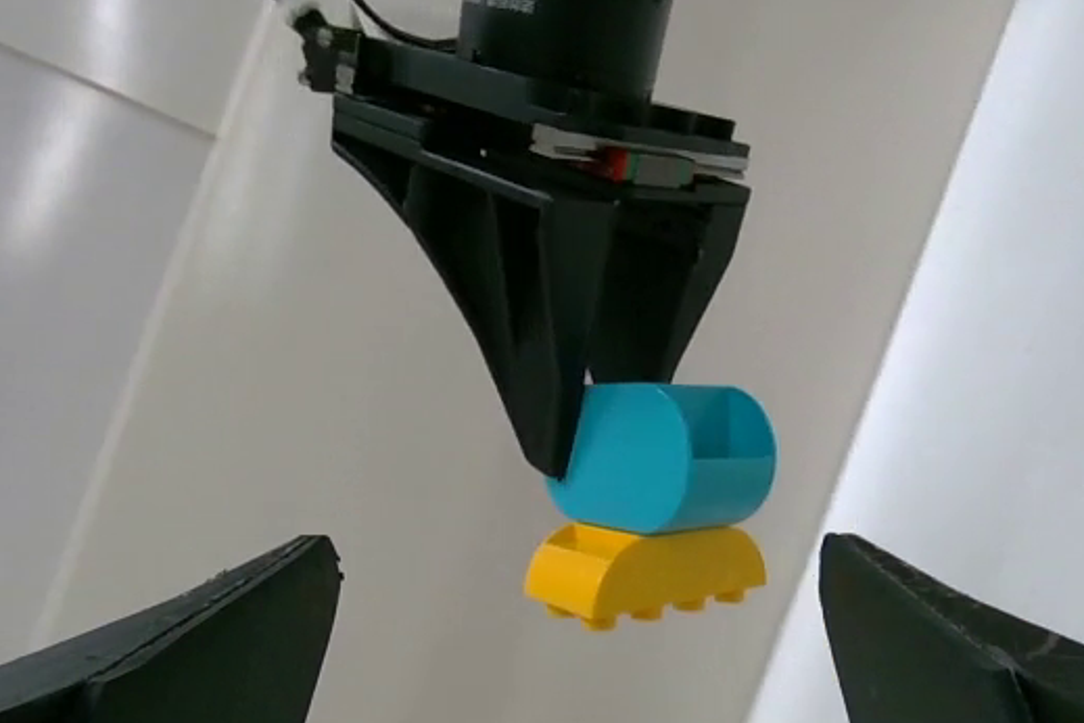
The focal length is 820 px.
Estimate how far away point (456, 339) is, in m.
0.616
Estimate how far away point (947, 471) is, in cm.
57.6
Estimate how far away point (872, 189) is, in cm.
68.3
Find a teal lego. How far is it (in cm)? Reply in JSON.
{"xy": [669, 460], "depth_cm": 19.7}
